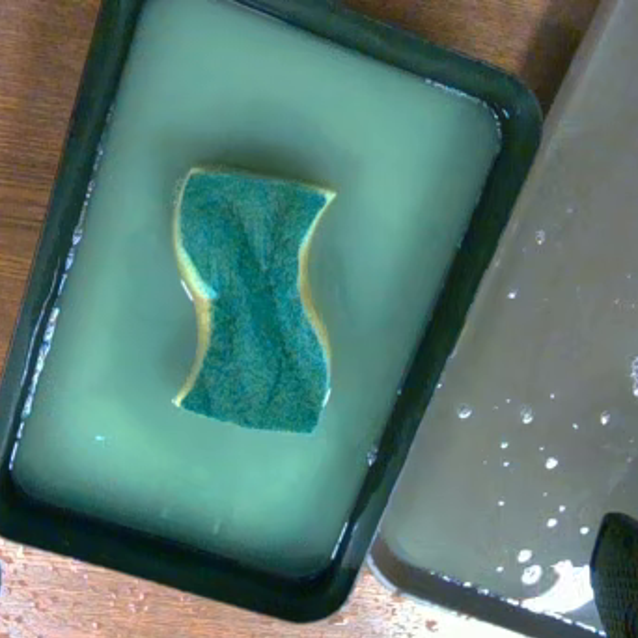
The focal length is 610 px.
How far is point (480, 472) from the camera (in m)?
0.33
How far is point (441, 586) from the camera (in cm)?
33.8
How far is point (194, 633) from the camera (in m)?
0.34
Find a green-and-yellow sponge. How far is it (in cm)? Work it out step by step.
Position in the image: (249, 215)
Edge pixels: (248, 426), (255, 177)
Size in pixels = sqrt((255 - 248)^2 + (426 - 177)^2) = 249 px
True size: about 11.4 cm
Depth = focal length * true size / size in pixels = 610 * 11.4 / 249 = 27.9 cm
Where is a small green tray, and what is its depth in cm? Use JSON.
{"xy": [303, 599], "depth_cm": 32.3}
